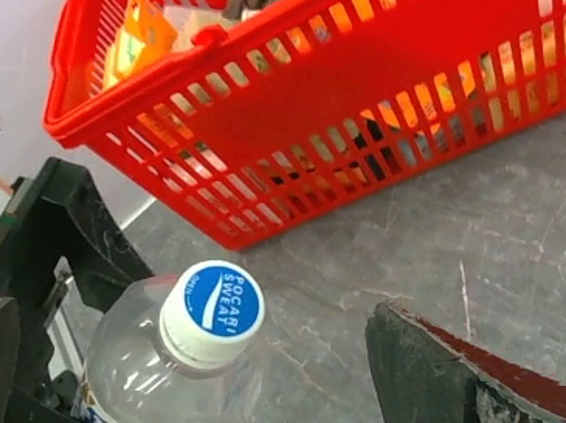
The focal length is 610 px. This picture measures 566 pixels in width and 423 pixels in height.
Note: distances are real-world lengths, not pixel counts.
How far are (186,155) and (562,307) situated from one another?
301mm

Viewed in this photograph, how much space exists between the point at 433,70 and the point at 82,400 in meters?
0.352

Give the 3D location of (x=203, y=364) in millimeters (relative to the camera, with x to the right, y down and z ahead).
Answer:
(-26, 50, 193)

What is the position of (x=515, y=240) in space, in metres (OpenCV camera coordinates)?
(0.176, 0.023, 0.492)

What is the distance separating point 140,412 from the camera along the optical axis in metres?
0.213

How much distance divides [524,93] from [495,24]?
0.267 feet

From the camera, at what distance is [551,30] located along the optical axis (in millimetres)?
468

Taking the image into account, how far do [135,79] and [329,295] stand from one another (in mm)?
250

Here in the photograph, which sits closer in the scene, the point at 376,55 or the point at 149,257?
the point at 376,55

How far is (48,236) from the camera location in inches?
9.56

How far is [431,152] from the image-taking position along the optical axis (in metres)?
0.545

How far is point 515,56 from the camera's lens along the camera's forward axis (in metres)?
0.475

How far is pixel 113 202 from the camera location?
0.789 meters

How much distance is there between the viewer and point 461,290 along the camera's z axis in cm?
48.7

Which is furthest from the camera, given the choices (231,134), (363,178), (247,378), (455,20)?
(363,178)

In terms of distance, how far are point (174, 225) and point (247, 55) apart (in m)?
0.305

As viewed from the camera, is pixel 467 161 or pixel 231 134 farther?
pixel 467 161

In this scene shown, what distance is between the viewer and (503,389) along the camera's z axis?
0.308ft

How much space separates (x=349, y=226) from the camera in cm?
57.4

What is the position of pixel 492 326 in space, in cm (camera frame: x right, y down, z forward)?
(15.0, 8.4, 45.9)

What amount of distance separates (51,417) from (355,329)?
320mm

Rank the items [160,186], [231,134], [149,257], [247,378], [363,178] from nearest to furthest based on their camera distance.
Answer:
[247,378], [231,134], [160,186], [363,178], [149,257]

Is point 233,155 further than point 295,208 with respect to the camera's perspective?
No
